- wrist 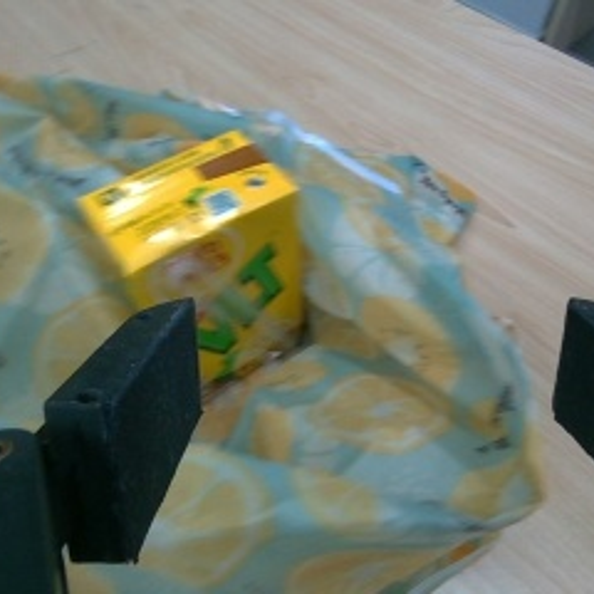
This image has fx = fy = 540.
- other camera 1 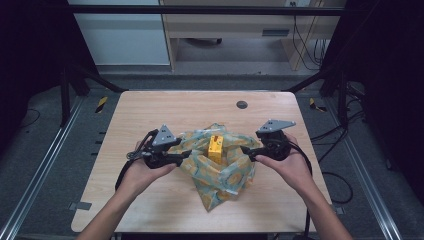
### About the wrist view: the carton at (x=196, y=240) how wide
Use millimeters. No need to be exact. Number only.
63

